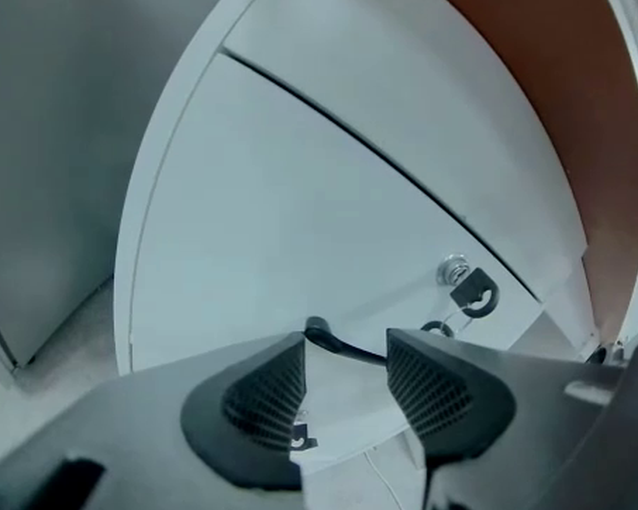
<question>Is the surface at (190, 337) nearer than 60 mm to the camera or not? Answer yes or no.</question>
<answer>no</answer>
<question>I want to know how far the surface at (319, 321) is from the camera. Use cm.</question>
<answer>roughly 11.6 cm</answer>
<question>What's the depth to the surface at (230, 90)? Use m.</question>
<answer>roughly 0.066 m</answer>
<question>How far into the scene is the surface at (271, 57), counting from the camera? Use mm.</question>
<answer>roughly 60 mm</answer>
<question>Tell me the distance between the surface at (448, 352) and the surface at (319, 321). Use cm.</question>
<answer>roughly 6.9 cm</answer>
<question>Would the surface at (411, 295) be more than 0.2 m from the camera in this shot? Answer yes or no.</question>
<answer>no</answer>
